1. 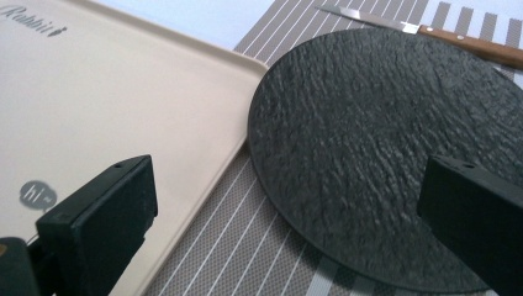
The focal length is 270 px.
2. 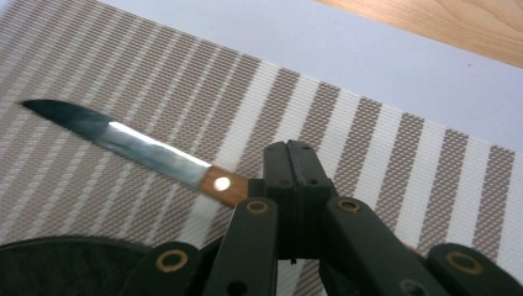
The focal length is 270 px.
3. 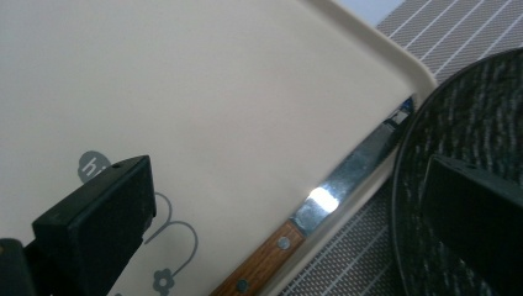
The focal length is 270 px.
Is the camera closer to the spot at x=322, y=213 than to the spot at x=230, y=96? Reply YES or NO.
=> YES
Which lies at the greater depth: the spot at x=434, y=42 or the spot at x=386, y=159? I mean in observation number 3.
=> Of the spot at x=434, y=42 and the spot at x=386, y=159, the camera is farther from the spot at x=434, y=42.
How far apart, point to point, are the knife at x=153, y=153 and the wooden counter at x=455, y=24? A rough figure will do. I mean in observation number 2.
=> From the knife at x=153, y=153 to the wooden counter at x=455, y=24 it is 188 mm.
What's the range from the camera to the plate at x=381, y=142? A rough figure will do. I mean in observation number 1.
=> Along the camera's viewing axis, the plate at x=381, y=142 is 196 mm out.
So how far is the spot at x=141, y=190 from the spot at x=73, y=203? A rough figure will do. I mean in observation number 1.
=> Going straight from the spot at x=141, y=190 to the spot at x=73, y=203 covers 21 mm.
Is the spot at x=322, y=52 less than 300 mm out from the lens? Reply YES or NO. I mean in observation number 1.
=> YES
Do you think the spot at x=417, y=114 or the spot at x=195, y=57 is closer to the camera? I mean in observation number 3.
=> In the depth comparison of the spot at x=417, y=114 and the spot at x=195, y=57, the closer one is the spot at x=417, y=114.
